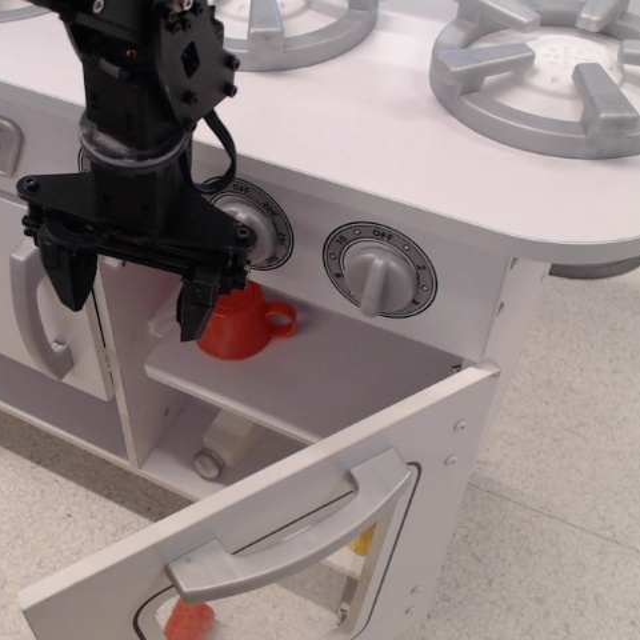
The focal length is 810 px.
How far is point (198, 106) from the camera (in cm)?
28.5
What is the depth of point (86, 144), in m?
0.293
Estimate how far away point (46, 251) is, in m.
0.350
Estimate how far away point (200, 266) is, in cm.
34.0
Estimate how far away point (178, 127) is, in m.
0.286
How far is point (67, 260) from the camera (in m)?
0.351
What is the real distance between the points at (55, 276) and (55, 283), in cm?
0.5
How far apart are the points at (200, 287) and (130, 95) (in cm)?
9.5
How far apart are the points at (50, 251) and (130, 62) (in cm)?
10.7
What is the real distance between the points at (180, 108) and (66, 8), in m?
0.068
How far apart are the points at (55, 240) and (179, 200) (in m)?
0.055
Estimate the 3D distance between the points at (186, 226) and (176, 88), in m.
0.077
